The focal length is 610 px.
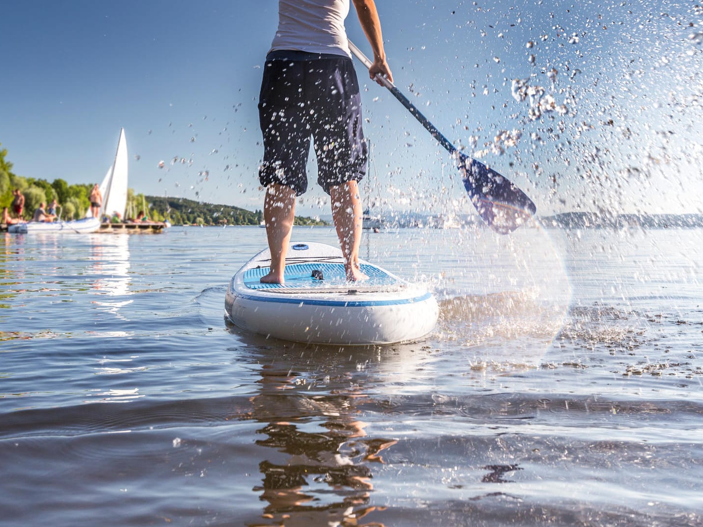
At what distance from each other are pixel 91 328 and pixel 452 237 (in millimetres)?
21357

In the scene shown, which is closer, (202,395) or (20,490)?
(20,490)

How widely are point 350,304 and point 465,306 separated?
2416mm

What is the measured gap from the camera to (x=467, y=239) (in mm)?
23880

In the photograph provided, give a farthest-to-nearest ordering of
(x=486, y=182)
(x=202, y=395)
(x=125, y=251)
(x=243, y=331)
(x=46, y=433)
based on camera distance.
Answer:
(x=125, y=251) > (x=486, y=182) > (x=243, y=331) > (x=202, y=395) > (x=46, y=433)

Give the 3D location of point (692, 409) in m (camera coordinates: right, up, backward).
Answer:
(1.42, -0.61, -2.51)

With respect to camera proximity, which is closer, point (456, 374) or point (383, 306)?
point (456, 374)

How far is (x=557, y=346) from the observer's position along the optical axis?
13.0ft

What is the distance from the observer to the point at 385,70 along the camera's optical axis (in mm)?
4873

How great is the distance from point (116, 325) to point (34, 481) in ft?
10.3

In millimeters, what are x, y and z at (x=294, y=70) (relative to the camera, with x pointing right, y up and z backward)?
(-407, 1384, -4408)

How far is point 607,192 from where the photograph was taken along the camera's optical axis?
17.9 ft

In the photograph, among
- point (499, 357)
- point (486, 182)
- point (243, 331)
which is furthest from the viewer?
point (486, 182)

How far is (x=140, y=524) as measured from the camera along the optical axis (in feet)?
5.02

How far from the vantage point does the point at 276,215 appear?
14.7 feet

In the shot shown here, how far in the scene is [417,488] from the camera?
1721 millimetres

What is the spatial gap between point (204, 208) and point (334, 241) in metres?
6.71

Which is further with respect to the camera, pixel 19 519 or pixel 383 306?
pixel 383 306

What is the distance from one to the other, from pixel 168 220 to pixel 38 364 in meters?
72.3

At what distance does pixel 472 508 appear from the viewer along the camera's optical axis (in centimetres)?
159

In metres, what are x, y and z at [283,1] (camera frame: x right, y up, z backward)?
(-0.51, 1.97, -4.61)

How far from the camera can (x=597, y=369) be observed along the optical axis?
10.8 ft

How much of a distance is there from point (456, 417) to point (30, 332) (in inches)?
130
